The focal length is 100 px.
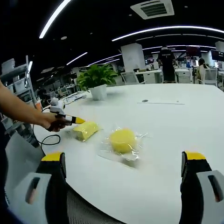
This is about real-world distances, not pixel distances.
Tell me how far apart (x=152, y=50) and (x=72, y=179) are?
246.80 inches

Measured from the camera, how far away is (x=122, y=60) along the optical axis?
16.818 ft

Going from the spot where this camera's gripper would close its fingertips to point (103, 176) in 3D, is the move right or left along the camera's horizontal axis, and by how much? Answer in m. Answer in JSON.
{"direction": "left", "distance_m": 0.052}

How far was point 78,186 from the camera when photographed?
0.188 m

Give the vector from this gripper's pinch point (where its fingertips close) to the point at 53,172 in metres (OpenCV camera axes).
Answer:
(-0.080, -0.001, -0.063)

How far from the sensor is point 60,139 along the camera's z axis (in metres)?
0.421

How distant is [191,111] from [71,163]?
0.541 metres

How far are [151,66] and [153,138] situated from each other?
17.397ft

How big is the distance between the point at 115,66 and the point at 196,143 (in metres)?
5.857

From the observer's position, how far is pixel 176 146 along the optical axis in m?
0.228

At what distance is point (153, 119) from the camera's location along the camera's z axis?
0.396m

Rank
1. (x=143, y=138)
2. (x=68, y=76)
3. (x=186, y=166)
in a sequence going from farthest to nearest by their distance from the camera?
1. (x=68, y=76)
2. (x=143, y=138)
3. (x=186, y=166)

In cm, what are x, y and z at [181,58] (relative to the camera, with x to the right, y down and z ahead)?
(386.9, -310.9, 397.1)

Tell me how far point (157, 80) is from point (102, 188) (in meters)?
3.346

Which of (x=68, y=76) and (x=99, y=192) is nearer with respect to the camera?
(x=99, y=192)

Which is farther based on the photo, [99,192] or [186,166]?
[99,192]

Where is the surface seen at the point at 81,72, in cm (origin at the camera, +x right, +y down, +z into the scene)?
(-27.7, -34.9, 80.6)

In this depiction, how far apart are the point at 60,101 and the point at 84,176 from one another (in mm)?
359

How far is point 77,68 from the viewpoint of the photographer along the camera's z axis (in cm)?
564.6

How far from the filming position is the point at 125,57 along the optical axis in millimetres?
4815

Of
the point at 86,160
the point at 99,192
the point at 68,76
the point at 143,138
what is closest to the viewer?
the point at 99,192

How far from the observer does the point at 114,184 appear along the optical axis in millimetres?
183

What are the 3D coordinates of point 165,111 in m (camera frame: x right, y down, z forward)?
(0.257, -0.003, 0.430)

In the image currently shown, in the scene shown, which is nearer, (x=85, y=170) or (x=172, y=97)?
(x=85, y=170)

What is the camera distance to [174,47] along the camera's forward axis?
3.906 m

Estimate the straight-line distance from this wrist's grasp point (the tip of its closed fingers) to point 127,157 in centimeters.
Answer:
13.3

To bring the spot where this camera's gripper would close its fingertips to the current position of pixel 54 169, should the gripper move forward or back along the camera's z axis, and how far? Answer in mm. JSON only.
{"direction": "back", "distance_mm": 59}
